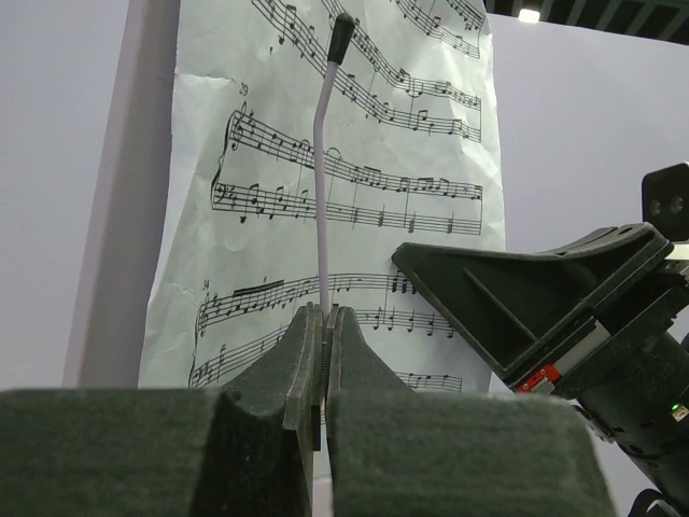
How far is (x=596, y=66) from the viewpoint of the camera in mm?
552

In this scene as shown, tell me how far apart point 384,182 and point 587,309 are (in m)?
0.113

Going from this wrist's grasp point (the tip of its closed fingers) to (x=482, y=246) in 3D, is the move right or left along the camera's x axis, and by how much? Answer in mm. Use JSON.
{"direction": "right", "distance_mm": 78}

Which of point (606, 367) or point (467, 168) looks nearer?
point (606, 367)

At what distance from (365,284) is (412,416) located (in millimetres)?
183

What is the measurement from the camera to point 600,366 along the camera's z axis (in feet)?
0.608

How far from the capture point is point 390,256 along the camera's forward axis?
0.727ft

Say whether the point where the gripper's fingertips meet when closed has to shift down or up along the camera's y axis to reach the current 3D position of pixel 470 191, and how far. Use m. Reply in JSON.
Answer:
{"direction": "up", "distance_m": 0.058}

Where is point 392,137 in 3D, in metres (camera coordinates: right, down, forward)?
(0.022, -0.064, 0.213)

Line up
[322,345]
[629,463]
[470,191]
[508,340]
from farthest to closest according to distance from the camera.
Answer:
[629,463]
[470,191]
[508,340]
[322,345]

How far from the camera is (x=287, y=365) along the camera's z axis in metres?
0.091

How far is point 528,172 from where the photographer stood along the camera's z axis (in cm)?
55.6

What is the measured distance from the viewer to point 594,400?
0.677ft

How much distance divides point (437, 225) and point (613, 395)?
11.7 cm

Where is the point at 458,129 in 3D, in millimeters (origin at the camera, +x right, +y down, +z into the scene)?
(59, -72, 226)

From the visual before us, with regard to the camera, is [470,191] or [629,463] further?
[629,463]

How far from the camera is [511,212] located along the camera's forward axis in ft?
1.814

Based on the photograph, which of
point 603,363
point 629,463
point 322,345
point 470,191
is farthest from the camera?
point 629,463

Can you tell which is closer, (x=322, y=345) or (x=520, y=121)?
(x=322, y=345)

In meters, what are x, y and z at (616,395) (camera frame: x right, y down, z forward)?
(0.128, 0.063, 0.198)

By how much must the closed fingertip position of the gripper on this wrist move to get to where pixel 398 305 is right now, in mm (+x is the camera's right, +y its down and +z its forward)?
(33, 3, 73)

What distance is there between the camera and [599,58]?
1.815ft

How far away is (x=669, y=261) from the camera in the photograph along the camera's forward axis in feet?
0.621

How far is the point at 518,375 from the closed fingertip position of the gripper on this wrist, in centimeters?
10.3

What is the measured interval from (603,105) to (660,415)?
1.619 ft

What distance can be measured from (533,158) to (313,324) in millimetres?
527

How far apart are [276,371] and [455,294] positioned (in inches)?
5.59
